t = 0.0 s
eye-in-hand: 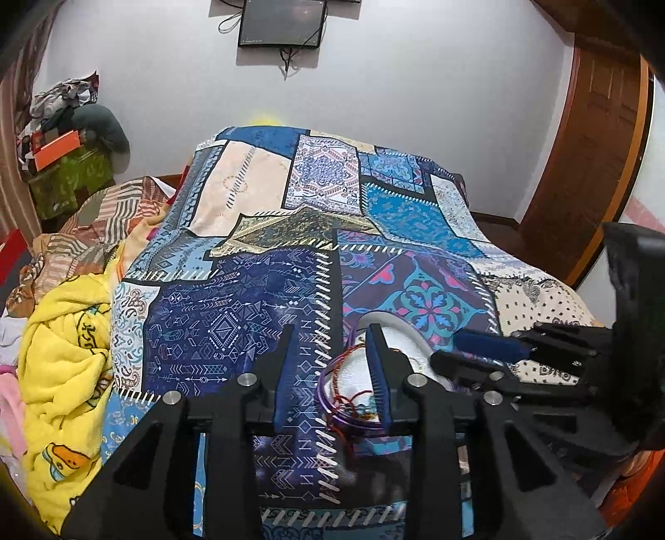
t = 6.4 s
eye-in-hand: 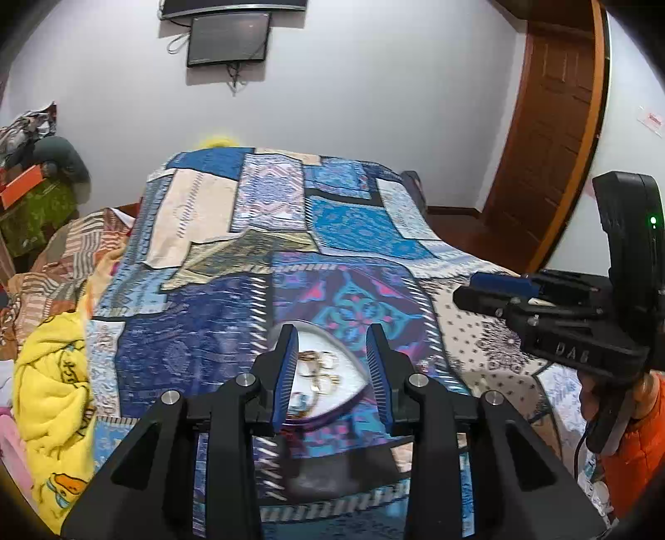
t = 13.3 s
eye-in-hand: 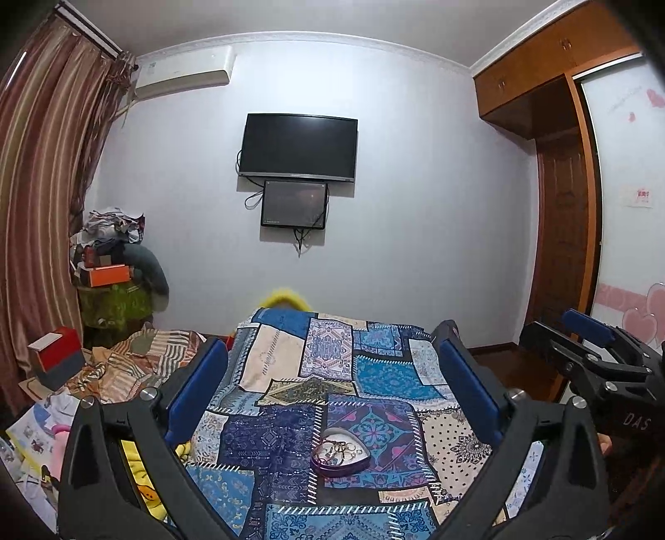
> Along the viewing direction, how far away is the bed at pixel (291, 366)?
approximately 761 mm
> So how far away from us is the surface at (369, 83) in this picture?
approximately 1515 mm
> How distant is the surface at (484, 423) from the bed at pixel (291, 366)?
approximately 763 mm
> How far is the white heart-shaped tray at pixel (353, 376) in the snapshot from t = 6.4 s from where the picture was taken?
approximately 209 mm
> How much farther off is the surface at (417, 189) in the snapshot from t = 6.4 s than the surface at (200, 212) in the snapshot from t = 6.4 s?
approximately 1041 mm
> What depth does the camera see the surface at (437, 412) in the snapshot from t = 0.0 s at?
approximately 61 mm
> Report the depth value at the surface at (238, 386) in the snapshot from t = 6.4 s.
approximately 72 mm
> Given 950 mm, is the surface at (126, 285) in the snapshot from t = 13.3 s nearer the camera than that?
no
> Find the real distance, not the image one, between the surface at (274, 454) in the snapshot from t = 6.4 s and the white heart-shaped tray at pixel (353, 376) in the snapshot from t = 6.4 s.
approximately 98 mm
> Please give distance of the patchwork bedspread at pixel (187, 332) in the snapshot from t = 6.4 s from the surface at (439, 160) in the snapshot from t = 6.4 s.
approximately 1912 mm
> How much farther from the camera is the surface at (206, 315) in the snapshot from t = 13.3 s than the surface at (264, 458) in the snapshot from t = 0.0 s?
1497 mm
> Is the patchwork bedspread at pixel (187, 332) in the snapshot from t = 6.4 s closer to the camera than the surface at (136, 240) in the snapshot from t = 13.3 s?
yes
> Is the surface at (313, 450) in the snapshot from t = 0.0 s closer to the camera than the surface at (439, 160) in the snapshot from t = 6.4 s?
yes
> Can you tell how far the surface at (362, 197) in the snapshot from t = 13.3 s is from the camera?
approximately 1633 mm
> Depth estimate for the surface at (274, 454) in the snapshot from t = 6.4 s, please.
approximately 162 mm
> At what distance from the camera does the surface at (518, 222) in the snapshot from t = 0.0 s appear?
approximately 1848 mm
